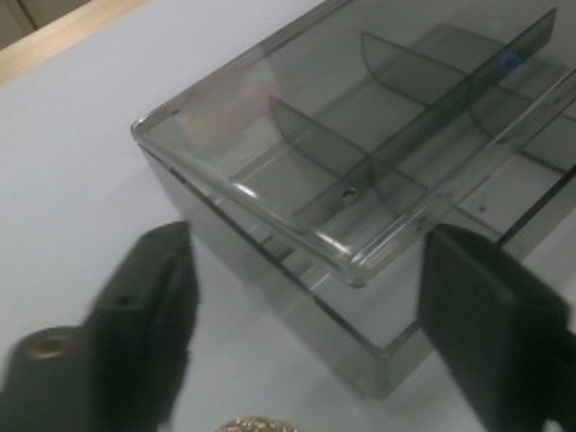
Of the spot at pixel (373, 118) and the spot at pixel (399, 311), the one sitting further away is the spot at pixel (373, 118).
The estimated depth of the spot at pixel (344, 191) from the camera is 0.19 meters.
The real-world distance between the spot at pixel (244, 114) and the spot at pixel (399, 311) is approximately 0.11 meters.
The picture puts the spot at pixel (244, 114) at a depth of 0.22 meters.
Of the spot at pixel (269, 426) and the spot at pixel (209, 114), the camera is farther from the spot at pixel (209, 114).
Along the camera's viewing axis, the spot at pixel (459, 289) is 0.08 meters out.
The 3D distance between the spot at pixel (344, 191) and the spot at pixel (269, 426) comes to 0.09 meters.
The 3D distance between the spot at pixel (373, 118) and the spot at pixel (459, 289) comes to 0.16 meters.
